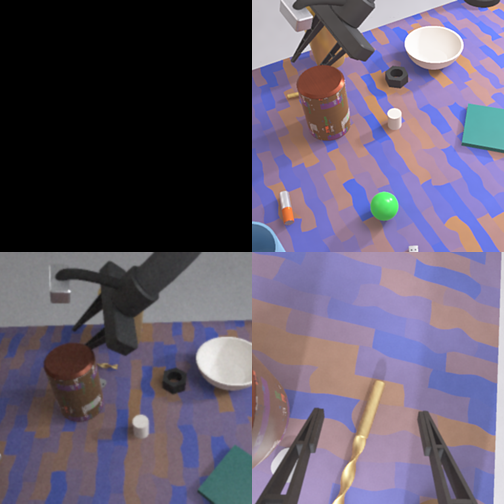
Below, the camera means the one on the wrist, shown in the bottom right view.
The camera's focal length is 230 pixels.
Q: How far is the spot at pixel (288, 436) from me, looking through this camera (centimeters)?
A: 16.8 centimetres
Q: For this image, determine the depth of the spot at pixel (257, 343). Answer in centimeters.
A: 17.3 centimetres
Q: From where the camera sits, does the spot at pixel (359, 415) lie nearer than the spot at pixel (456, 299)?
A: yes
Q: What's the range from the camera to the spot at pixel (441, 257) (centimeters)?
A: 23.3 centimetres
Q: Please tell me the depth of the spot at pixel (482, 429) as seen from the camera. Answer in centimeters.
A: 21.0 centimetres
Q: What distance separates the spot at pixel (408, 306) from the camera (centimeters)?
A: 21.3 centimetres
